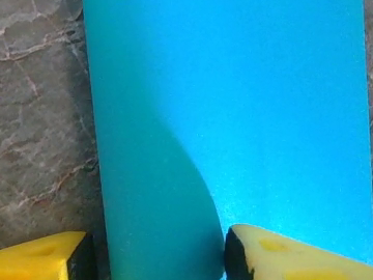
**Question:** you need to point at the blue paper at (223,55) - up or down in your camera picture? Tell me briefly.
**Answer:** Should be up.

**Question:** Is the blue paper at (223,55) on the left or right of the gripper as seen in the photo? Tell me briefly.
**Answer:** Right!

**Question:** if the hand moves 0.05 m straight ahead, does it still fall short of the blue paper at (223,55)
**Answer:** no

